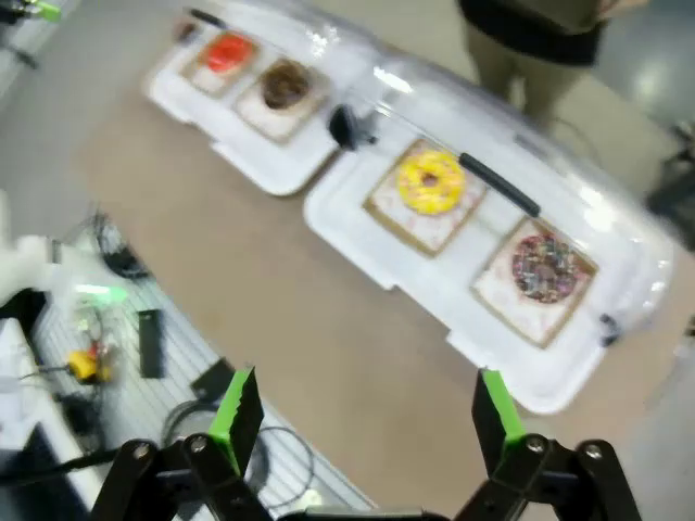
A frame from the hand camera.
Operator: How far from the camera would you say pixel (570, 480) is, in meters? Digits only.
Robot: 0.08
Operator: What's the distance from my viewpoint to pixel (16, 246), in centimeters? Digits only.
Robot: 56
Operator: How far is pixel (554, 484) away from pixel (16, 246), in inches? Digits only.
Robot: 33
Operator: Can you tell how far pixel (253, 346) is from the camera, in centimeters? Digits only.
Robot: 57
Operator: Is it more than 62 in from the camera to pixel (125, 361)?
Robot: No
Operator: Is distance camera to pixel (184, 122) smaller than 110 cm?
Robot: Yes
